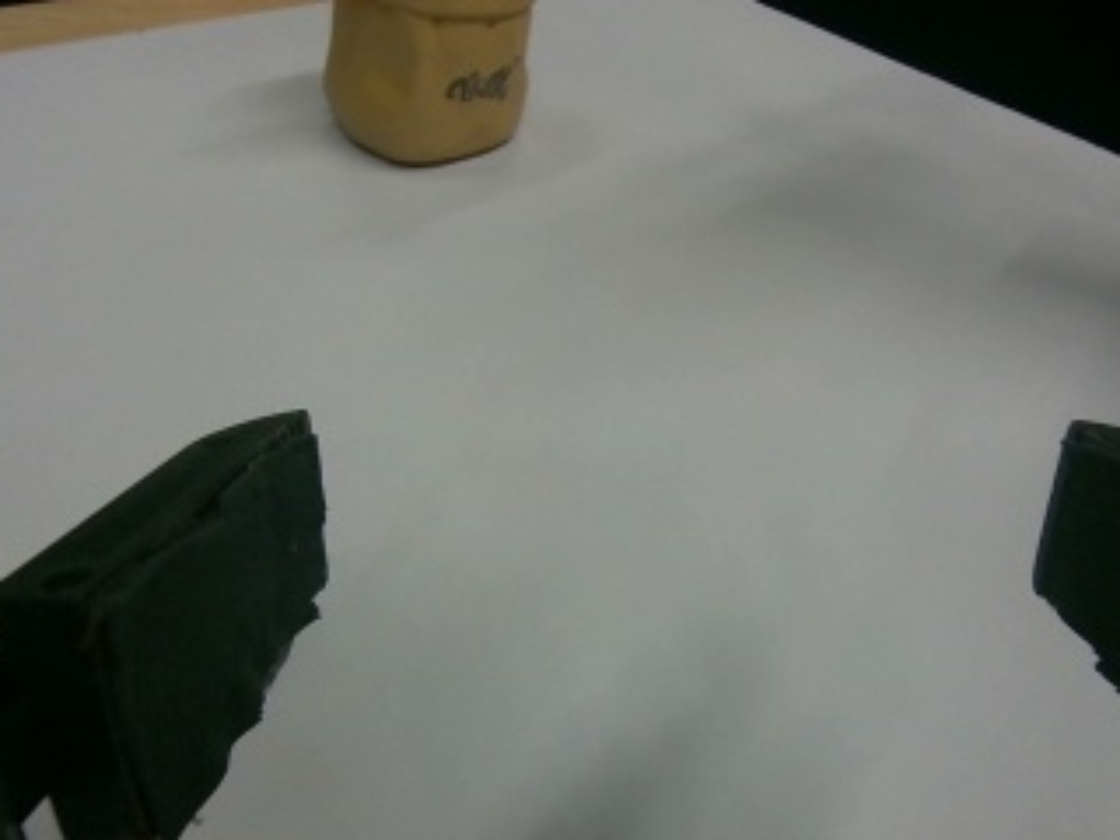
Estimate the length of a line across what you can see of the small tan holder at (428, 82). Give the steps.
True size ≈ 8.1 cm
Edges: (327, 84), (526, 84)
Apparent size = 526 − 327 = 199 px
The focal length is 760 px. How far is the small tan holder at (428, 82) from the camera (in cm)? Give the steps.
Distance from the camera = focal length × true size / apparent size = 760 × 8.1 / 199 = 30.9 cm
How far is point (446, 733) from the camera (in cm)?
16.0
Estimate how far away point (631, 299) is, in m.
0.278
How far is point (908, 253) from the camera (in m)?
0.340
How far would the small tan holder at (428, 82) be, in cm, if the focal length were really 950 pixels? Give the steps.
Distance from the camera = focal length × true size / apparent size = 950 × 8.1 / 199 = 38.7 cm
